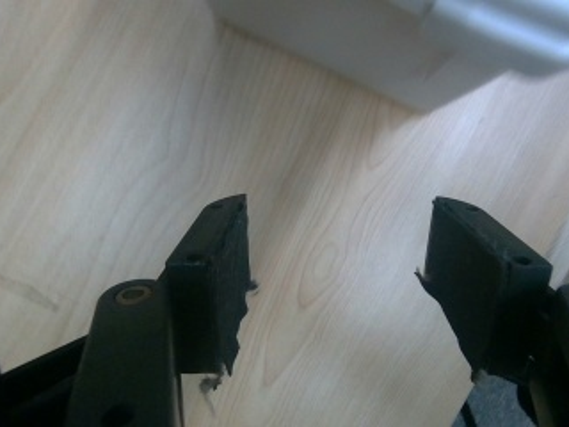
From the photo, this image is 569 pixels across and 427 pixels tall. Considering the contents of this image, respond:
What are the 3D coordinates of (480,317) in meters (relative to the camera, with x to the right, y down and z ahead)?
(0.041, 0.022, 0.077)

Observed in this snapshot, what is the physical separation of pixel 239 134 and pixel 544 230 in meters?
0.203

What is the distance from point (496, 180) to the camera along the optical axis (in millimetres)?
236

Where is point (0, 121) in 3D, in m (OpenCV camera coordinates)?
(-0.178, -0.058, 0.251)

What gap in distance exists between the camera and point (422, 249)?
23.9 centimetres

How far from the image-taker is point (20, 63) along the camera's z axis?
9.80 inches

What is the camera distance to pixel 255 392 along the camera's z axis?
0.247 metres

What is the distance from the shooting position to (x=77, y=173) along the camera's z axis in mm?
249

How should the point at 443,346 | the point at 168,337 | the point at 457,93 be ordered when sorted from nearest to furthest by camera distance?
the point at 168,337 < the point at 457,93 < the point at 443,346

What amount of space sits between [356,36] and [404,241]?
0.126 metres

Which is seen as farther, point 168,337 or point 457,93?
point 457,93

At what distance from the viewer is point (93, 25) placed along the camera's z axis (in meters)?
0.246

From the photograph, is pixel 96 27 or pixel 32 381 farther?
pixel 96 27

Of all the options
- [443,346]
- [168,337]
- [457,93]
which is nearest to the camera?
[168,337]

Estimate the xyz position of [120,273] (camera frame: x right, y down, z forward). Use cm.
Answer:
(-10.4, 3.8, 25.0)

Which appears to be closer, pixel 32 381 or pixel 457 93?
pixel 32 381

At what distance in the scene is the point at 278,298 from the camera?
9.65 inches

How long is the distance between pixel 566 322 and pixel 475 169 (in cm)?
19.5

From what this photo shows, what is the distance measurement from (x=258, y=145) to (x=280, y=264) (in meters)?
0.076

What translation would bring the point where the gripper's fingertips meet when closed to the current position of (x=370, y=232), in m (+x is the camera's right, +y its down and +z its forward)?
(0.039, 0.004, 0.128)

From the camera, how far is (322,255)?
0.243 m

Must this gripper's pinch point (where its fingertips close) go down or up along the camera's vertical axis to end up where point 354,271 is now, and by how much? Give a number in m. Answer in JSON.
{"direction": "down", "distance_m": 0.029}

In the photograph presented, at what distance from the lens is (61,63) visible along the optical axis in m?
0.248

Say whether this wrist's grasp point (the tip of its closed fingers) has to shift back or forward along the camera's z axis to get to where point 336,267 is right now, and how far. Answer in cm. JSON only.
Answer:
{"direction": "forward", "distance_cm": 13.0}

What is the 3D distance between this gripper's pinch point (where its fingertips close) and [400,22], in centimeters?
8.8

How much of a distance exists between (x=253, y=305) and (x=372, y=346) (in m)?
0.080

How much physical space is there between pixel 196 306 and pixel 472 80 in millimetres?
152
